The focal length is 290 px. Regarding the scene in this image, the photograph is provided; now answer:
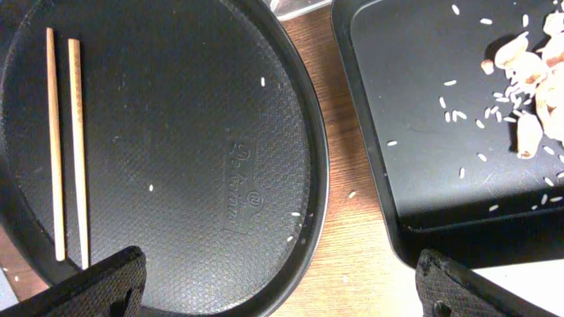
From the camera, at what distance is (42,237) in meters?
0.321

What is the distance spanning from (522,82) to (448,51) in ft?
0.154

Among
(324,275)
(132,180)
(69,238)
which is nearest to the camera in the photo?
(324,275)

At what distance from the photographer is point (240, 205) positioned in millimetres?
248

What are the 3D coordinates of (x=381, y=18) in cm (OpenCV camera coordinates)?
(6.8, -9.3, 19.0)

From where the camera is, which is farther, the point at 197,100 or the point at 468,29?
the point at 197,100

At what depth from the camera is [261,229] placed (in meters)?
0.247

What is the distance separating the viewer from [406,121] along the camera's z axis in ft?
0.653

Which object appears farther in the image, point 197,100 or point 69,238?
point 69,238

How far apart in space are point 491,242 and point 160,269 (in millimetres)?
285

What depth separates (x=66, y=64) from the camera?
263 millimetres

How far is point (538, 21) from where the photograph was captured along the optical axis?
168 mm

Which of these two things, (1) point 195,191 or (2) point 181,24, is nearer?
(2) point 181,24

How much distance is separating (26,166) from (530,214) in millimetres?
458

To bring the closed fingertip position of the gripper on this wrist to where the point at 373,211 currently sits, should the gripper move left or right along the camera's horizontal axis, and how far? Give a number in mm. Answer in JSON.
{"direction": "right", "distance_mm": 73}

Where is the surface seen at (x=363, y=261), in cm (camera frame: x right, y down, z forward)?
(6.9, 8.4, 23.3)

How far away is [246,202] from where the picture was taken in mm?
246

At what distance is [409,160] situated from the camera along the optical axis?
0.669ft

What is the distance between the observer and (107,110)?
262 millimetres

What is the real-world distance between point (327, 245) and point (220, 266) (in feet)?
0.339

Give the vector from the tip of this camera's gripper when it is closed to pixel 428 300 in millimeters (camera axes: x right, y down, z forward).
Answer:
(46, 9, -8)

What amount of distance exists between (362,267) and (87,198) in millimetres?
277

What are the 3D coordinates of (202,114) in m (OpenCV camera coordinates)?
(-0.064, -0.036, 0.238)

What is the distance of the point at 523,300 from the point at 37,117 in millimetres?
381

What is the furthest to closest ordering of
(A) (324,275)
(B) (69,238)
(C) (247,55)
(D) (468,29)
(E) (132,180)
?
1. (B) (69,238)
2. (E) (132,180)
3. (A) (324,275)
4. (C) (247,55)
5. (D) (468,29)

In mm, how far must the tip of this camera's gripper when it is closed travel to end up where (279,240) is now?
154

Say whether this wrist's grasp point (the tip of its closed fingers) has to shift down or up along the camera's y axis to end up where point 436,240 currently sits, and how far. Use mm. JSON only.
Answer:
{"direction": "down", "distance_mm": 25}
